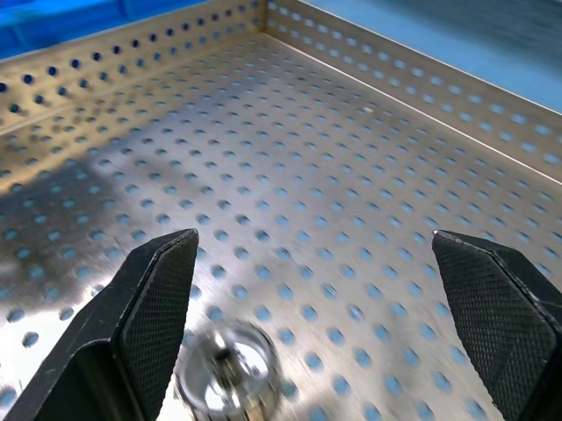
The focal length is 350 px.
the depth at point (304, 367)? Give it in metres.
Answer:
0.141 m
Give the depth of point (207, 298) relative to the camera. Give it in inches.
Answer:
6.2 in
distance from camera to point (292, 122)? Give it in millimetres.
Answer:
246 mm
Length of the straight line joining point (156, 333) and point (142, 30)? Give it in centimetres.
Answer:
24.8 cm
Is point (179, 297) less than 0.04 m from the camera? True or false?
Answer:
False
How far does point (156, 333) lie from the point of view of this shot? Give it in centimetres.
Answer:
7.0 cm
